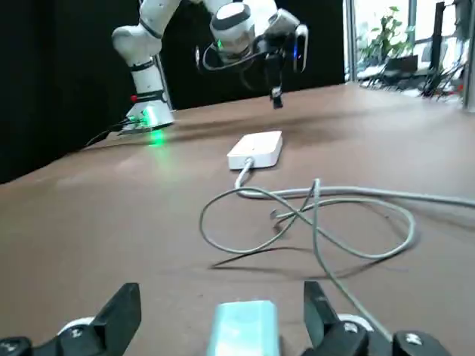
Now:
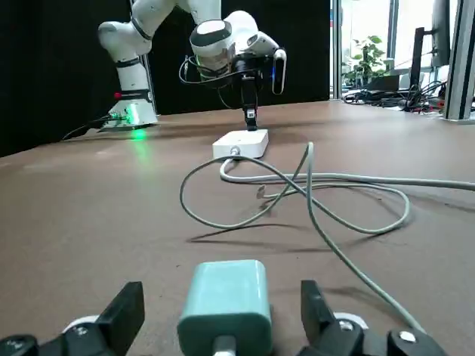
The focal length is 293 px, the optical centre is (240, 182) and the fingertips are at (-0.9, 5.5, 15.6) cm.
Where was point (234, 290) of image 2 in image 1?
[249, 334]
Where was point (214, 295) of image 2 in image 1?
[232, 338]
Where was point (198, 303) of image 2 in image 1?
[218, 347]
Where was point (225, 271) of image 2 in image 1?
[241, 313]
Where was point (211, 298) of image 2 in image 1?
[230, 343]
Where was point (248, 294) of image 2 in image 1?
[260, 338]
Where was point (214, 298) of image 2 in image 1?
[232, 342]
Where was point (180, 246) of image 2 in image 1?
[203, 273]
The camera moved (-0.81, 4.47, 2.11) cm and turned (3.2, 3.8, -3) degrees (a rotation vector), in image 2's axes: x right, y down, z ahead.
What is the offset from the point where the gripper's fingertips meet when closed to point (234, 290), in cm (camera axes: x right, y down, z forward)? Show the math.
Same point in image 1: (249, 334)
Lens distortion: small
Without the rotation = (249, 334) rotated by (-3.2, -3.8, 3) degrees = (221, 355)
Shift in y = 355 − 290 = 65 px
Pixels from centre = 355 − 182 = 173 px
Depth = (focal length × move down − pixels from centre × move ahead) / shift = (293 × 4.47 − 173 × 2.11) / 65 = (1309.71 − 365.03) / 65 = 944.68 / 65 = 14.5 cm
Right of the camera = (x − centre x) × depth / focal length = (234 − 240) × 14.5 / 293 = -0.3 cm
Down from the camera = (y − centre y) × depth / focal length = (290 − 182) × 14.5 / 293 = 5.3 cm
From the fingertips = (right, down, depth) − fingertips = (-0.3, 5.3, 14.5) − (-0.9, 5.5, 15.6) = (0.6, -0.2, -1.1) cm
Between the fingers? yes
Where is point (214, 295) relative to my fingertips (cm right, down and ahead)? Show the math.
Same point in image 1: (232, 338)
Lens distortion: small
Without the rotation = (232, 338) rotated by (-3.2, -3.8, 3) degrees = (203, 359)
Shift in y = 359 − 295 = 64 px
Pixels from centre = 359 − 182 = 177 px
Depth = (focal length × move down − pixels from centre × move ahead) / shift = (293 × 4.47 − 177 × 2.11) / 64 = (1309.71 − 373.47) / 64 = 936.24 / 64 = 14.6 cm
Right of the camera = (x − centre x) × depth / focal length = (214 − 240) × 14.6 / 293 = -1.3 cm
Down from the camera = (y − centre y) × depth / focal length = (295 − 182) × 14.6 / 293 = 5.6 cm
From the fingertips = (right, down, depth) − fingertips = (-1.3, 5.6, 14.6) − (-0.9, 5.5, 15.6) = (-0.4, 0.1, -1.0) cm
Between the fingers? yes
